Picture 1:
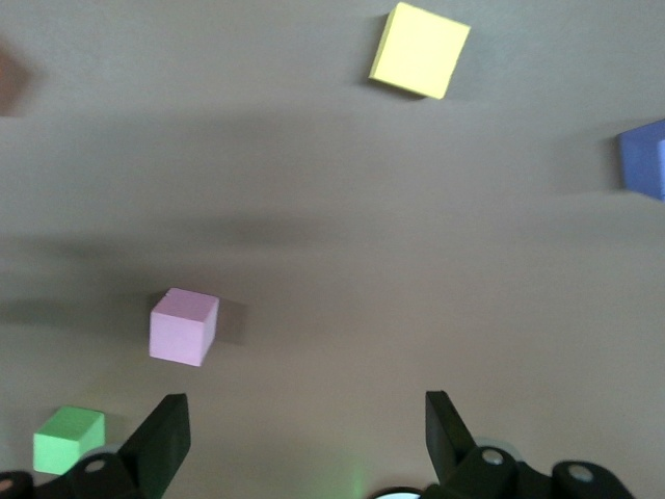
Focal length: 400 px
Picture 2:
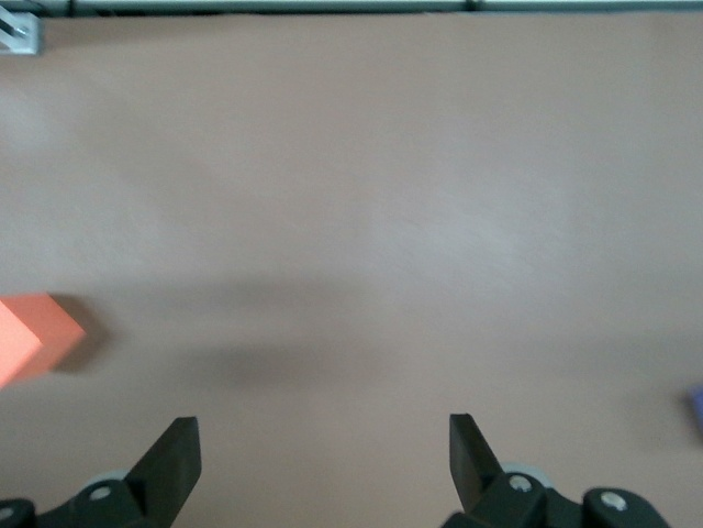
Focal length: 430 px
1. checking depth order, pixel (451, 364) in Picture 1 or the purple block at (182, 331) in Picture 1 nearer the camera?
Going with the purple block at (182, 331) in Picture 1.
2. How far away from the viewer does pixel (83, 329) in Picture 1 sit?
Around 524 mm.
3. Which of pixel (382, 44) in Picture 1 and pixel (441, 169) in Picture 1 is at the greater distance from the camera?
Looks like pixel (441, 169) in Picture 1.
